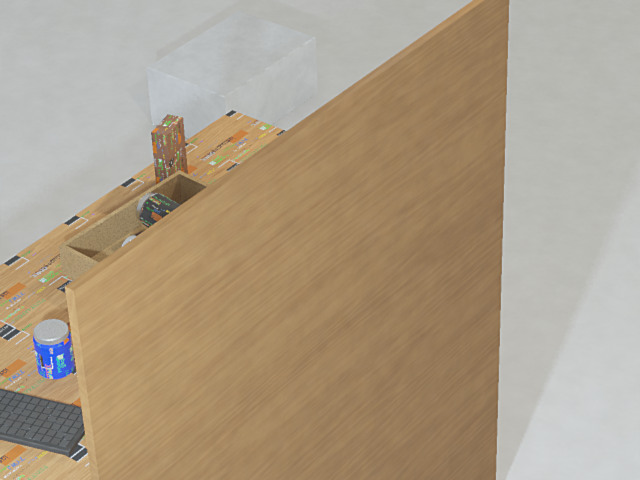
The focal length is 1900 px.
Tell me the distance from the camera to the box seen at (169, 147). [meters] 4.35m.
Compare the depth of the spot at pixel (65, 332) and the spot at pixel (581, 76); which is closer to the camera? The spot at pixel (65, 332).
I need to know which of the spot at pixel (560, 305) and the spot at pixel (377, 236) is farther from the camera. The spot at pixel (560, 305).
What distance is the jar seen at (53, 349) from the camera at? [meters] 3.84m.
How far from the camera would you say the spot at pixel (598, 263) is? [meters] 5.69m.
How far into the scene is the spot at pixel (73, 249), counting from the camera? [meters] 4.13m.
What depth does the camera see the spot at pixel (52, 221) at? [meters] 5.96m.
